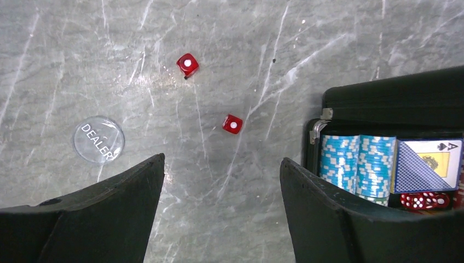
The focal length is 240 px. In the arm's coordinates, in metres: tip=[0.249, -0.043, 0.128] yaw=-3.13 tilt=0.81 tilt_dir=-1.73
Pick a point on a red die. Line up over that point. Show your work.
Red die: pixel (232, 123)
Where the gripper would land: (207, 139)
Gap right in the image ≈ 0.024 m
Gap up in the image ≈ 0.019 m
Image right, in the arm's axes = (cos(yaw), sin(yaw)) = (cos(-3.13), sin(-3.13)) = (-1.000, -0.012)
Image up, in the arm's axes = (-sin(yaw), cos(yaw)) = (0.012, -1.000)
Move = gap right * image right + gap up * image up = 0.024 * (-1.000, -0.012) + 0.019 * (0.012, -1.000) = (-0.024, -0.019) m
Target = tip + move = (0.249, -0.043) + (-0.024, -0.019) = (0.225, -0.062) m
Distance to move = sqrt((-0.024)^2 + (-0.019)^2) = 0.031 m
Lined up before the move (within 0.02 m)? 0.031 >= 0.02, so no
